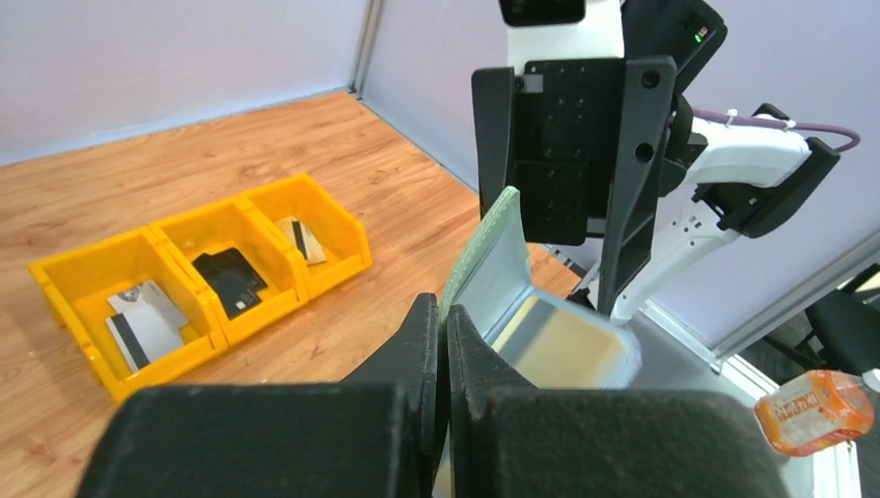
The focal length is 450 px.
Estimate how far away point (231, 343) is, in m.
0.538
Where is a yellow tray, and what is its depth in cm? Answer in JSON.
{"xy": [150, 253], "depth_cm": 54.7}
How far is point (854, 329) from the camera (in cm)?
195.7
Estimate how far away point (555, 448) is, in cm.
3.2
